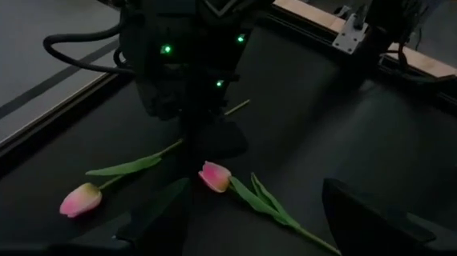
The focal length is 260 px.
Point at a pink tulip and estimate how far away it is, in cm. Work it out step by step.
Position in the image: (82, 200)
Edges: (74, 190), (84, 211)
Apparent span = sqrt((84 - 74)^2 + (211 - 190)^2) = 23 px
Physical span: about 2.9 cm
Depth = focal length * physical span / apparent span = 260 * 2.9 / 23 = 32.8 cm
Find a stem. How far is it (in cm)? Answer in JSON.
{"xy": [300, 229], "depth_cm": 35.4}
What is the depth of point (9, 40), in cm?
171.1
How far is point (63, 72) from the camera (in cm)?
161.5
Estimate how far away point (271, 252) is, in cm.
33.7
